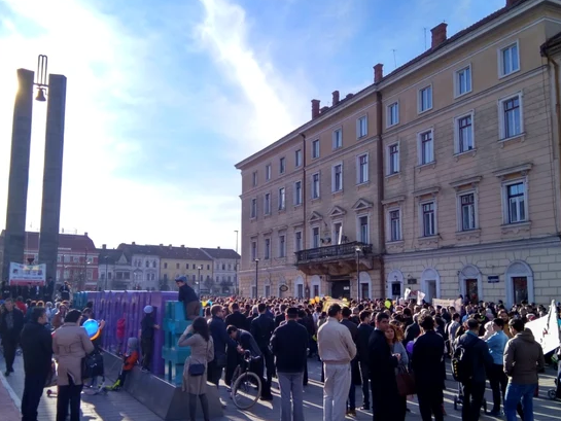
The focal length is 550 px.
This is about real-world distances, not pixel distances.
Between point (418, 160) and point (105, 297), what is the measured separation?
2161 centimetres

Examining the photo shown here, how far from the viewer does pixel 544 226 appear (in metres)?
25.0

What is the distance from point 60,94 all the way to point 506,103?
85.5 ft

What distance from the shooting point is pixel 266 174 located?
52344 mm

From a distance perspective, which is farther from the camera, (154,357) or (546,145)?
(546,145)

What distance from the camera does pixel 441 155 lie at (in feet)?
103

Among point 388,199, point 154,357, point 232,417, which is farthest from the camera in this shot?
point 388,199

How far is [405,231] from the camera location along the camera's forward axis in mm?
33420

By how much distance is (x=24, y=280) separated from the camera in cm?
2870

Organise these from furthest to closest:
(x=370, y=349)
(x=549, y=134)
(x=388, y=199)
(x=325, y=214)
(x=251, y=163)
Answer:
(x=251, y=163) → (x=325, y=214) → (x=388, y=199) → (x=549, y=134) → (x=370, y=349)

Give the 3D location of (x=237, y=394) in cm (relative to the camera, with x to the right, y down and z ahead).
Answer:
(-84, 357, 1048)

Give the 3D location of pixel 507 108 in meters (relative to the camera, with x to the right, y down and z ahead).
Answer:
(11.37, -5.08, 27.56)

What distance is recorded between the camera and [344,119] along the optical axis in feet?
134

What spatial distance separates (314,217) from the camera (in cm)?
4273

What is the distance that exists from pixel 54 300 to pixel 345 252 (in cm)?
1840

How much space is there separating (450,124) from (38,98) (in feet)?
82.8

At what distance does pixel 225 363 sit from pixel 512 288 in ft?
61.8

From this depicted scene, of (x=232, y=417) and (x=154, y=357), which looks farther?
(x=154, y=357)

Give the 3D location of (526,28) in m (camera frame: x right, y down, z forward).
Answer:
(11.74, -8.68, 26.45)

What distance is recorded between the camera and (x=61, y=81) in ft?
114

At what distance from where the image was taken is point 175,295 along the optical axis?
41.5 feet

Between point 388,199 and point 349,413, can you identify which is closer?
point 349,413

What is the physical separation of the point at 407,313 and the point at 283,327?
6.97 meters
